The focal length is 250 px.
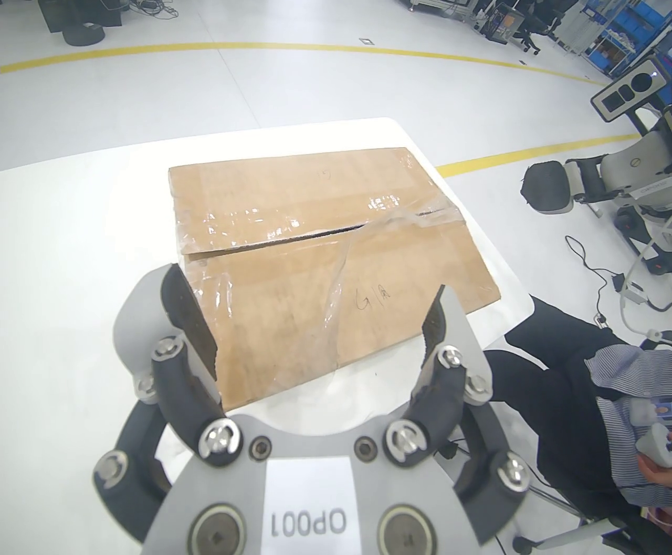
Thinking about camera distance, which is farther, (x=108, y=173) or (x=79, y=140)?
(x=79, y=140)

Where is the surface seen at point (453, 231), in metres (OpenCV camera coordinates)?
(0.162, -0.051, 0.299)

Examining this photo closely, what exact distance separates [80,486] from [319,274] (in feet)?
1.169

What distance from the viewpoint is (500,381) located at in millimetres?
631

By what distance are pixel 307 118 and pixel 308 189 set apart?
1604mm

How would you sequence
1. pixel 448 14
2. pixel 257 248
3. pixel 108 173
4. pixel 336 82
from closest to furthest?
pixel 257 248, pixel 108 173, pixel 336 82, pixel 448 14

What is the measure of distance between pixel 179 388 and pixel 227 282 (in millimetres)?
146

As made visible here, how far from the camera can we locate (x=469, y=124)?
2.064m

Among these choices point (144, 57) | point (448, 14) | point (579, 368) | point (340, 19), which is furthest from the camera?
point (448, 14)

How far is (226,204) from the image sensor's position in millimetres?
238

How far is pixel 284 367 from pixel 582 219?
2.765m

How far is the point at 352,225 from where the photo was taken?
261 millimetres

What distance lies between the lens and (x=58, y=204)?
14.35 inches

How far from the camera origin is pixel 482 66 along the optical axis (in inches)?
110.40

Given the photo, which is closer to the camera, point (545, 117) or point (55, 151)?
point (55, 151)

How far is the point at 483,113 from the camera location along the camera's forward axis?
222.8 centimetres

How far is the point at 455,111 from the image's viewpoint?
211.1cm

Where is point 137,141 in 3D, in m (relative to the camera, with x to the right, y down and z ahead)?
(-0.919, -0.666, 1.215)

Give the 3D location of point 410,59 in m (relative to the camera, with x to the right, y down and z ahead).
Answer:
(0.902, -2.107, 2.360)

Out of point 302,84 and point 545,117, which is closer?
point 302,84

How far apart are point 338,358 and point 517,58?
5.403m

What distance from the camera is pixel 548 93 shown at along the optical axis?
3017mm

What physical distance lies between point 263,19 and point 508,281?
2.865 meters
